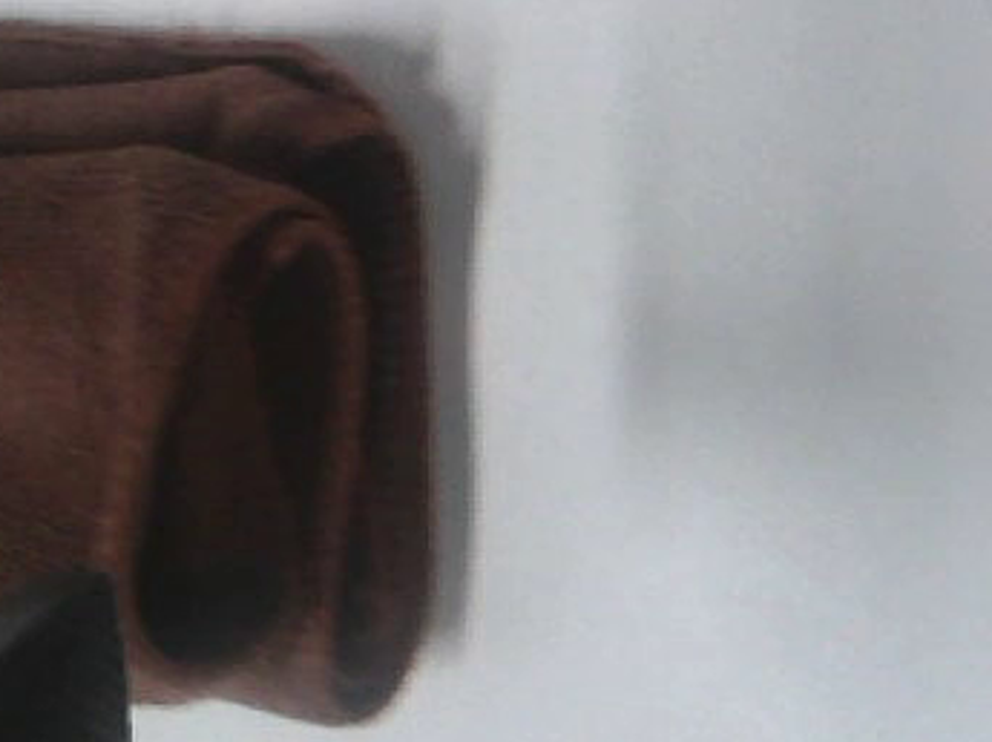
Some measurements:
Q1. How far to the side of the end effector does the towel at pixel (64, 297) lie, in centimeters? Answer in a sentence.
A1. I need to move sideways to line up with the towel at pixel (64, 297), and the move is 7.3 centimetres to the left.

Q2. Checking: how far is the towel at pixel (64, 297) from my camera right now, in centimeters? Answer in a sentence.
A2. Looking through the camera, the towel at pixel (64, 297) is about 19.1 centimetres away.

